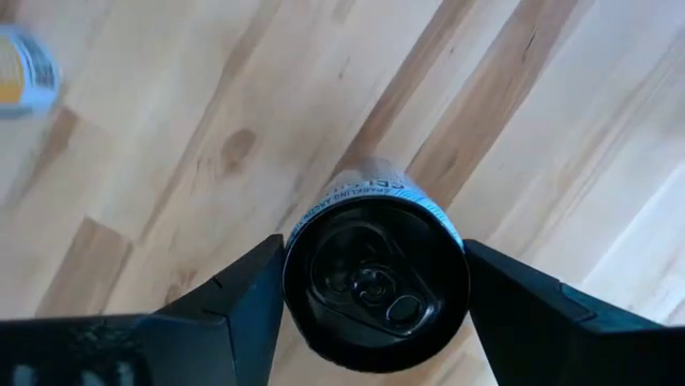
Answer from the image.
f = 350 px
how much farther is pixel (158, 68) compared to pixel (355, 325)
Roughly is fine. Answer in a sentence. Taking pixel (355, 325) as the reference, pixel (158, 68) is farther away by 13 cm.
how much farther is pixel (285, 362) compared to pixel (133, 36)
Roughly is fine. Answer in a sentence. Taking pixel (133, 36) as the reference, pixel (285, 362) is farther away by 6 cm.
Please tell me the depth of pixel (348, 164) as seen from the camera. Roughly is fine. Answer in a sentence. From the viewpoint of this photo, pixel (348, 164) is 25 cm away.
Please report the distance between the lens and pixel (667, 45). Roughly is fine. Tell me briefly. The photo places pixel (667, 45) at a depth of 24 cm.
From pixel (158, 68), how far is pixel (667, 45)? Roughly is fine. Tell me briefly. From pixel (158, 68) to pixel (667, 45) it is 35 cm.
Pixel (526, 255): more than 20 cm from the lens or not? Yes
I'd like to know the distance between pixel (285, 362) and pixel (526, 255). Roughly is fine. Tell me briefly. The Euclidean distance from pixel (285, 362) to pixel (526, 255) measures 21 cm.
